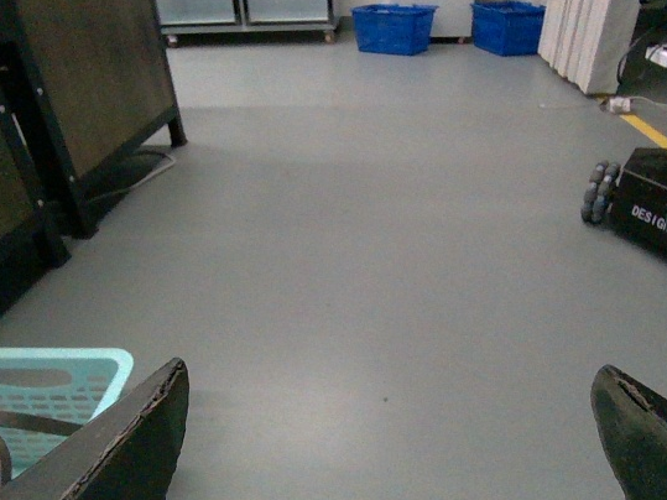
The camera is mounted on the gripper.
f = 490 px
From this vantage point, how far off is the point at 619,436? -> approx. 3.4in
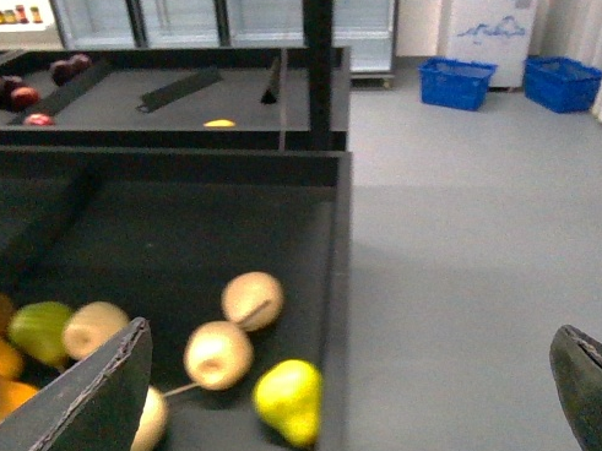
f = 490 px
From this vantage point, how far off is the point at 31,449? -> approx. 2.5in
